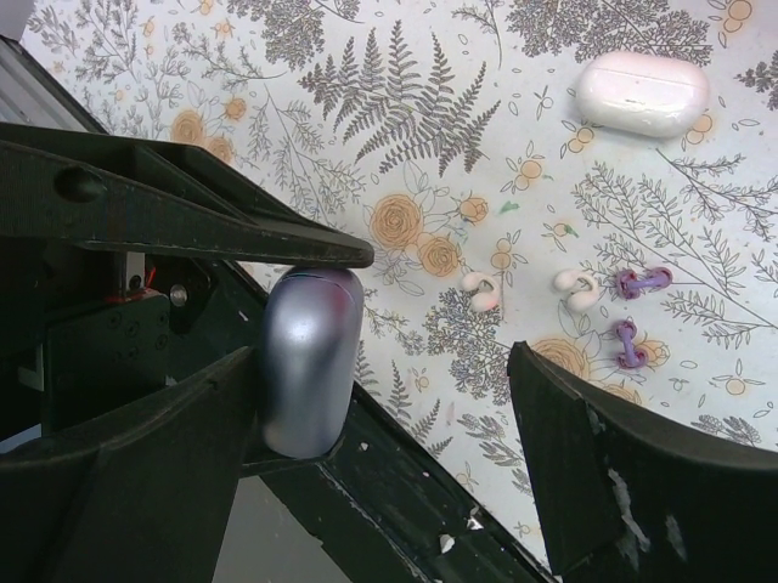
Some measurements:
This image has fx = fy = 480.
**Out of the floral mat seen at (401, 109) and the closed white case, which is closer in?**
The closed white case.

